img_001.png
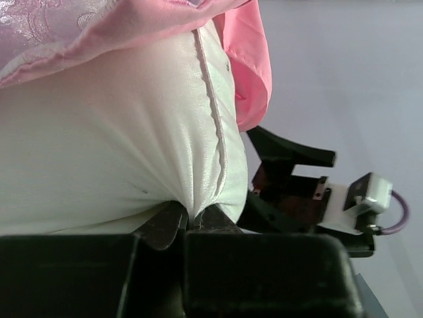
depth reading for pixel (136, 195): 12 cm
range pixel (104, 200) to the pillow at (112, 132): 3 cm
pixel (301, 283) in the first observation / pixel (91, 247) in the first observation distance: 3 cm
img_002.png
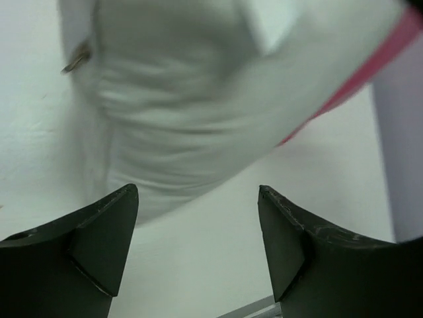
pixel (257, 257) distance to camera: 45 cm
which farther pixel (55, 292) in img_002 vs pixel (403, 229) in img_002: pixel (403, 229) in img_002
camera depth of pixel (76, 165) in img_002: 32 cm
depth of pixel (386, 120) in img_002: 73 cm
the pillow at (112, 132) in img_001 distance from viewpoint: 12 cm
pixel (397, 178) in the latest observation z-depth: 74 cm
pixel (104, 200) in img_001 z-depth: 12 cm
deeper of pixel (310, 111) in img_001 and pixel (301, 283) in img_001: pixel (310, 111) in img_001
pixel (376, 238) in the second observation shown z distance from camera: 64 cm
